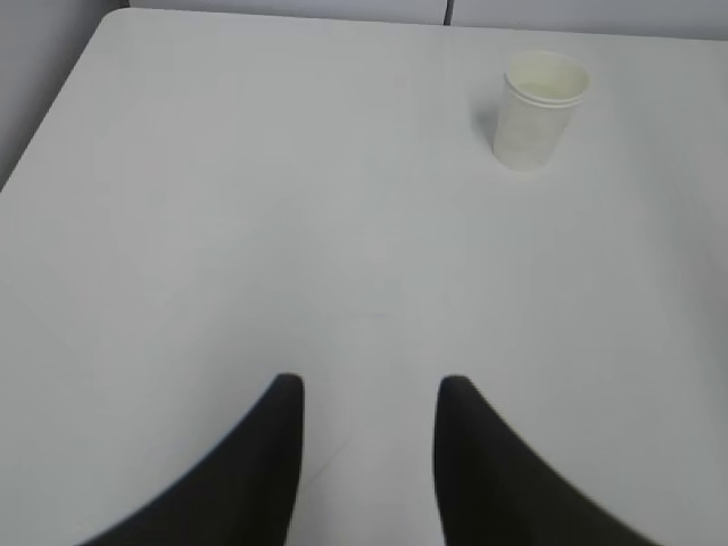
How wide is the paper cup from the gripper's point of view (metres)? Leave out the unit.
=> 0.058
